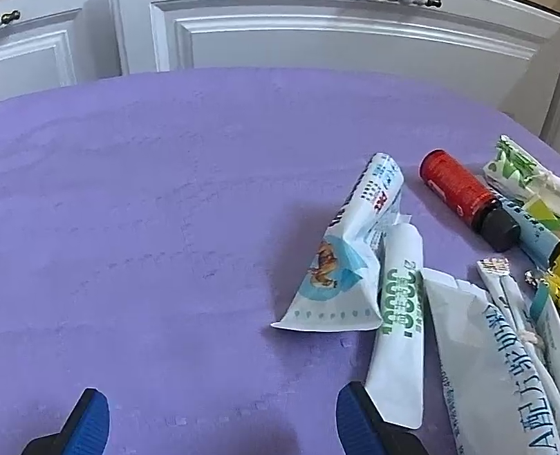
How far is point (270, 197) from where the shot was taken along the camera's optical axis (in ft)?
0.759

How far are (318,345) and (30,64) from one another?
1.956ft

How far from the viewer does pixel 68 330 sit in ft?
0.504

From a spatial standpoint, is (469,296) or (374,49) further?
(374,49)

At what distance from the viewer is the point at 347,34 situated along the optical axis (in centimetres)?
56.5

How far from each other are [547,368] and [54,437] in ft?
0.576

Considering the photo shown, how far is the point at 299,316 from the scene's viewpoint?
16.1cm

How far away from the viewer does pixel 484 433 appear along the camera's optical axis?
0.112 meters

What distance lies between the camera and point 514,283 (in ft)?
0.589

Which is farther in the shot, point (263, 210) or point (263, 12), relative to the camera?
point (263, 12)

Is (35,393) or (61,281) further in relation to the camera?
(61,281)

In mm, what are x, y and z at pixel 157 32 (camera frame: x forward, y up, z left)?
(508, 264, 152)

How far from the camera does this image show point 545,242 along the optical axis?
19.4 centimetres

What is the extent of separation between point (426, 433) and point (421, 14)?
0.609m

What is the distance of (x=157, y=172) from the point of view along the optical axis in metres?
0.247

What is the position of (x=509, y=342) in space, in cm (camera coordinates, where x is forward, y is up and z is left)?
(12.9, -3.6, -8.1)

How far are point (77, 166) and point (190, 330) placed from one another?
15.6 centimetres
